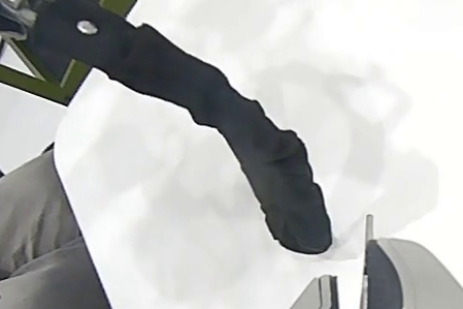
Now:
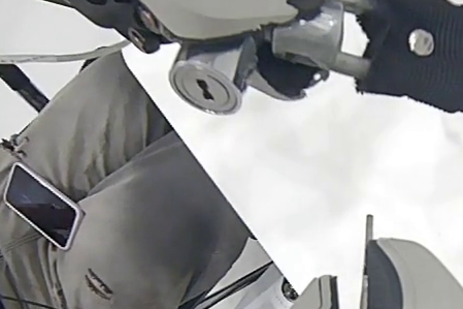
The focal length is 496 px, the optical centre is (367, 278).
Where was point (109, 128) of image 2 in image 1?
[44, 218]
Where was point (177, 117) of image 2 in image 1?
[86, 224]
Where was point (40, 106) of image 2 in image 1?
out of view
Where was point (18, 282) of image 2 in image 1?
out of view
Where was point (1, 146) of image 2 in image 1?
out of view
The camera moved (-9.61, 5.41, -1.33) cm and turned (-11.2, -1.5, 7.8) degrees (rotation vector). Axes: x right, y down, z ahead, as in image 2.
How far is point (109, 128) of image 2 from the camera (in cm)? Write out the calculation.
Match in image 1: (44, 218)
Lens distortion: too large to triangulate
Depth by eye ≈ 71.5 cm
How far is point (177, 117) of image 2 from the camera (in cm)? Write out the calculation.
Match in image 1: (86, 224)
Lens distortion: small
Corrected for the turn = (86, 224) rotated by (11.2, 1.5, -7.8) degrees = (82, 164)
Shift in x = 82 - 177 = -95 px
Pixels from centre = 82 - 367 = -285 px
Depth = (focal length · move right - pixels from centre · move ahead) / shift = (496 · (-9.61) - (-285) · (-1.33)) / (-95) = (-4766.56 - 379.05) / (-95) = -5145.61 / (-95) = 54.2 cm
